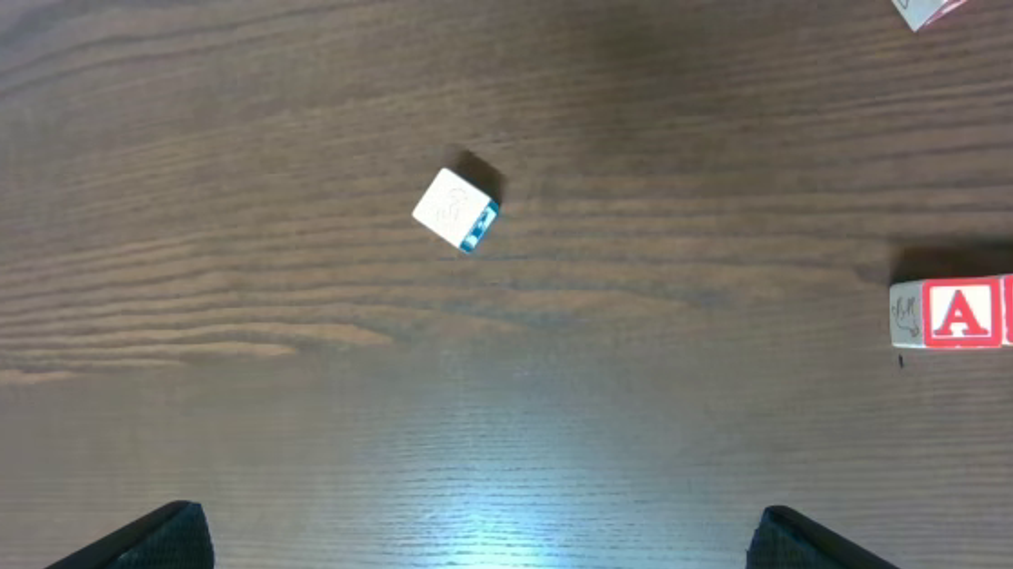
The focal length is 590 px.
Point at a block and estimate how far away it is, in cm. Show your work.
Pixel: (455, 209)
Endpoints: (441, 234), (472, 188)
Apparent size = √((472 − 441)² + (234 − 188)²) = 55 px
True size ≈ 2.8 cm
Distance from the camera = focal length × true size ÷ apparent size = 590 × 2.8 ÷ 55 = 30.0 cm
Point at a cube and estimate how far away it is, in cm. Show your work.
Pixel: (943, 310)
Endpoints: (946, 279), (946, 347)
Apparent size = 347 − 279 = 68 px
True size ≈ 2.9 cm
Distance from the camera = focal length × true size ÷ apparent size = 590 × 2.9 ÷ 68 = 25.2 cm
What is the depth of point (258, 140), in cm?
35.4
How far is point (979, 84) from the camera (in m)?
0.274
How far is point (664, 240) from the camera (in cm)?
30.4
